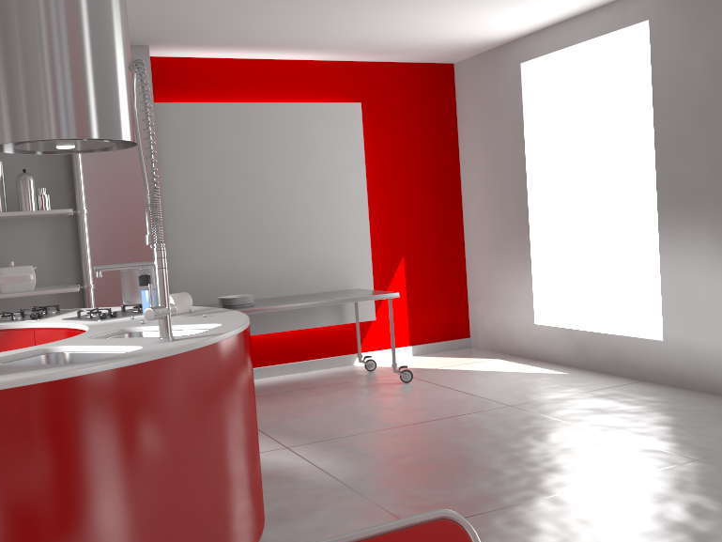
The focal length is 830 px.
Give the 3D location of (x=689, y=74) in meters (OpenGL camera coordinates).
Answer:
(2.03, 1.21, -5.13)

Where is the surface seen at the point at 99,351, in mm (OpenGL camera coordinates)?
(-838, -259, -2671)

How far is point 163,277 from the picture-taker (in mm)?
2636

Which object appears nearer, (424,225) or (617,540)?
(617,540)

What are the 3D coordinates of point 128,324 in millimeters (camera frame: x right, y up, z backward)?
(-913, -210, -3271)

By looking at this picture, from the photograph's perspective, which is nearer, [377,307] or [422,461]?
[422,461]

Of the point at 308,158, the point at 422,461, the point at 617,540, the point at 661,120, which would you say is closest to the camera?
the point at 617,540

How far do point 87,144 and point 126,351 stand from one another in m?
1.53

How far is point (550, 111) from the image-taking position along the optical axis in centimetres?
680

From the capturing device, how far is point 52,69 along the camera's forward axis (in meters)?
3.49

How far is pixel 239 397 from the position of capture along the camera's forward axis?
2.87m

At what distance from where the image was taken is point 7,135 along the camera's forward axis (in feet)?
11.6

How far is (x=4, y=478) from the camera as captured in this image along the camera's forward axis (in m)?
2.09

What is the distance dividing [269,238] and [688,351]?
3.17 m

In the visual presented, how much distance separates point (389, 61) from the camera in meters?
7.27

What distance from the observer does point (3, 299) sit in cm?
575

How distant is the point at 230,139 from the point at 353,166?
3.44 feet

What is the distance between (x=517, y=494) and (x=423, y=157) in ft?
14.3

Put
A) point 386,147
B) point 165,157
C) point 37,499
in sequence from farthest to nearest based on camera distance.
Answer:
point 386,147 → point 165,157 → point 37,499

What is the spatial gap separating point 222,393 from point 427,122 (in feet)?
16.9

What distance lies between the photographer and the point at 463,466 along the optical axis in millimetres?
4048

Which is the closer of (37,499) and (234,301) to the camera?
(37,499)

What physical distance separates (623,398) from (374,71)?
357 cm
